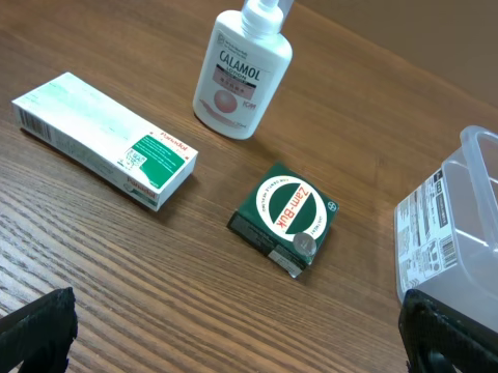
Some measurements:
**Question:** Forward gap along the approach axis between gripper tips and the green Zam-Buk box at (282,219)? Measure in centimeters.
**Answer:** 13.5

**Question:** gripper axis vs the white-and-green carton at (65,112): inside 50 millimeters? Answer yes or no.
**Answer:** No.

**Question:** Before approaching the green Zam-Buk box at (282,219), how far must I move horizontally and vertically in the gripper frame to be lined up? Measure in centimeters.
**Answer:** right 3.0; down 5.4

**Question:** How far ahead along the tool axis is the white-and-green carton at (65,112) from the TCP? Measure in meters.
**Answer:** 0.160

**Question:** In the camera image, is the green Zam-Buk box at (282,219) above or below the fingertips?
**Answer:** Above.

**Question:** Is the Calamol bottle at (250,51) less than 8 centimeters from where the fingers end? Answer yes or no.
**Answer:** No.

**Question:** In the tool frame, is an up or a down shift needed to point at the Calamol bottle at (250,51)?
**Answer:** up

